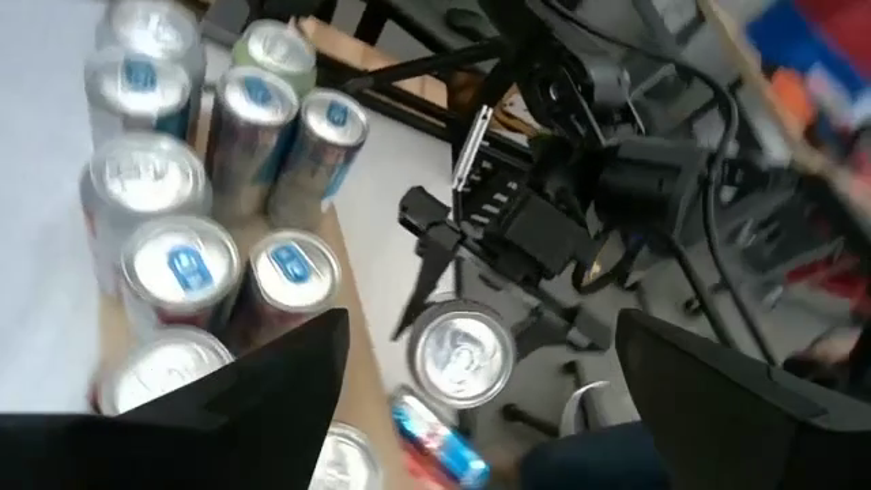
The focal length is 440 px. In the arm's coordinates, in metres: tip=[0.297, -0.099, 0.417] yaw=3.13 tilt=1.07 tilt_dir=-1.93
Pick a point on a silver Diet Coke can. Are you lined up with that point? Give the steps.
Silver Diet Coke can: pixel (180, 257)
Spot straight below the gripper: below the picture
Gap right in the picture ≈ -0.079 m
Gap up in the picture ≈ 0.077 m
Picture right, in the arm's axes = (cos(yaw), sin(yaw)) = (cos(3.13), sin(3.13)) = (-1.000, 0.012)
Picture up, in the arm's axes = (-sin(yaw), cos(yaw)) = (-0.012, -1.000)
Move = gap right × picture right + gap up × picture up = -0.079 × (-1.000, 0.012) + 0.077 × (-0.012, -1.000) = (0.078, -0.078) m
New position = tip + move = (0.297, -0.099) + (0.078, -0.078) = (0.375, -0.177) m
Length of the move = √(0.078² + (-0.078)²) = 0.110 m
Lined up (within 0.02 m)? 0.110 ≥ 0.02, so no
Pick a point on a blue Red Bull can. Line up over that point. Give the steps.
Blue Red Bull can: pixel (428, 433)
Spot straight below the gripper: below the picture
Gap right in the picture ≈ 0.192 m
Gap up in the picture ≈ 0.068 m
Picture right, in the arm's axes = (cos(yaw), sin(yaw)) = (cos(3.13), sin(3.13)) = (-1.000, 0.012)
Picture up, in the arm's axes = (-sin(yaw), cos(yaw)) = (-0.012, -1.000)
Move = gap right × picture right + gap up × picture up = 0.192 × (-1.000, 0.012) + 0.068 × (-0.012, -1.000) = (-0.193, -0.066) m
New position = tip + move = (0.297, -0.099) + (-0.193, -0.066) = (0.104, -0.165) m
Length of the move = √((-0.193)² + (-0.066)²) = 0.204 m
Lined up before the move (within 0.02 m)? 0.204 ≥ 0.02, so no
